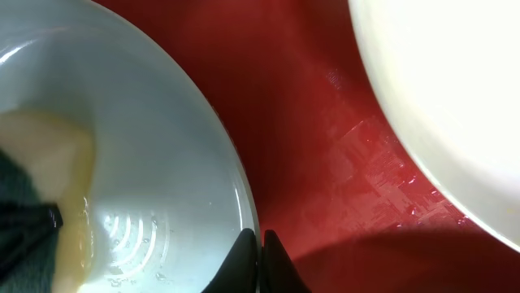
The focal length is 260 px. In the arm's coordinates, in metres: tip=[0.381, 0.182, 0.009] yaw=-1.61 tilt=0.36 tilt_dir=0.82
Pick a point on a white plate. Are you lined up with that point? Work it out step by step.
White plate: pixel (85, 69)
Where the gripper would land: (266, 225)
Offset right in the image ~ -0.081 m
Offset up in the image ~ 0.062 m
Image right, in the arm's axes = (cos(yaw), sin(yaw)) = (cos(-1.61), sin(-1.61)) = (-0.039, -0.999)
Image up, in the arm's axes = (-sin(yaw), cos(yaw)) = (0.999, -0.039)
Move = offset right * image right + offset up * image up = -0.081 * (-0.039, -0.999) + 0.062 * (0.999, -0.039) = (0.065, 0.079) m
Goal = tip + move = (0.381, 0.182) + (0.065, 0.079) = (0.446, 0.261) m
Distance to move = sqrt(0.065**2 + 0.079**2) = 0.102 m
Lined up (within 0.02 m)? 0.102 >= 0.02, so no
